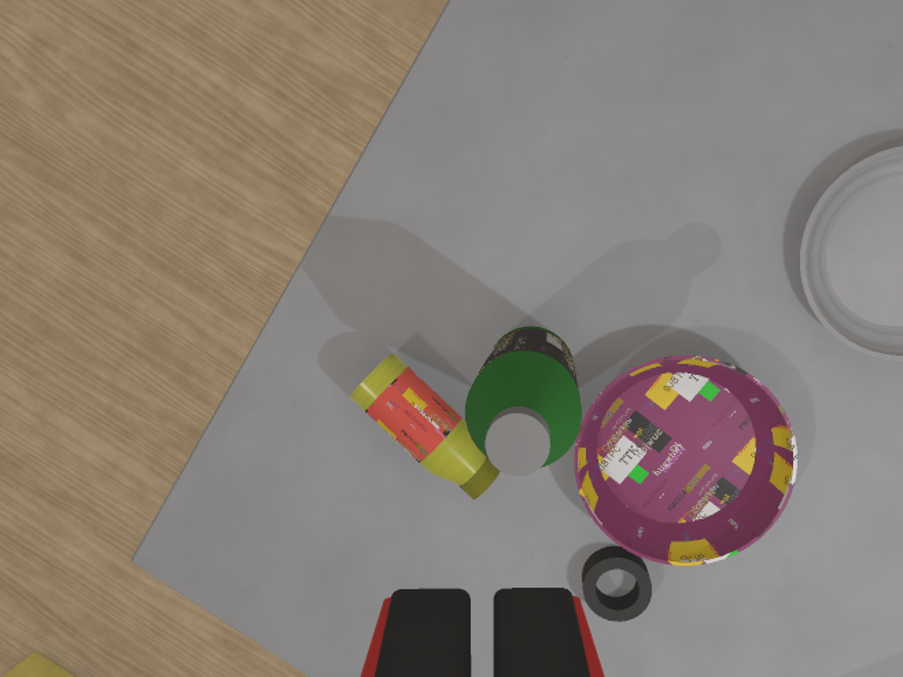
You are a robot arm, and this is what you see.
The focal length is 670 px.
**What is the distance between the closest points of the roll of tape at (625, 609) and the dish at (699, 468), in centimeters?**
1.6

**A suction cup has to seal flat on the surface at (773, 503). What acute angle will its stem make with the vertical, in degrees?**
71

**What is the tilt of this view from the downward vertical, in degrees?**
12

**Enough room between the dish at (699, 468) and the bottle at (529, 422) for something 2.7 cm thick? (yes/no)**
no

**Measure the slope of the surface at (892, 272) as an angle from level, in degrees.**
0

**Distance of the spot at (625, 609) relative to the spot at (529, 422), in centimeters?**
25.9

